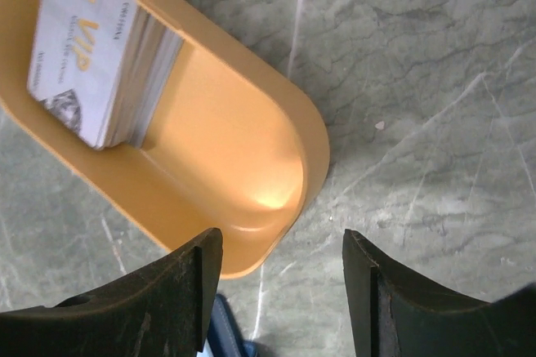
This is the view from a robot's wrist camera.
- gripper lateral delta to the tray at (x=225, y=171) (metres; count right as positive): -0.035
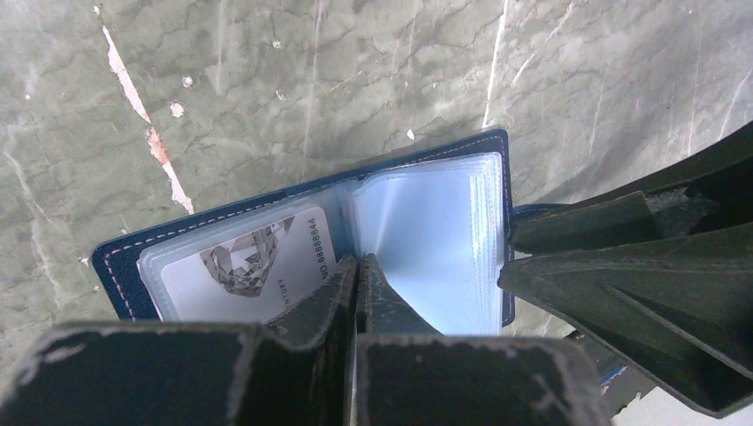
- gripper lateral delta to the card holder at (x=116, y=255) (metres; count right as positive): -0.072
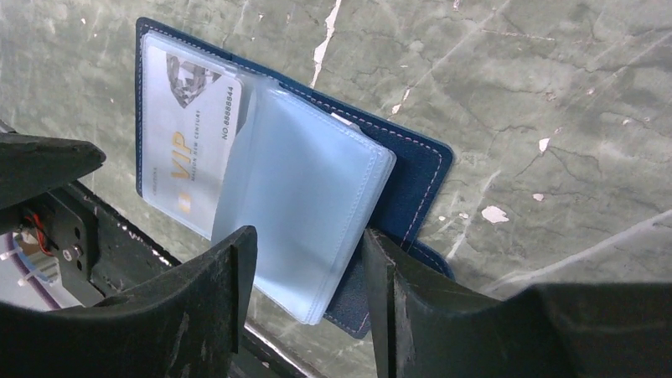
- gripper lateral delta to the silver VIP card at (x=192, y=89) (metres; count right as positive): -0.054
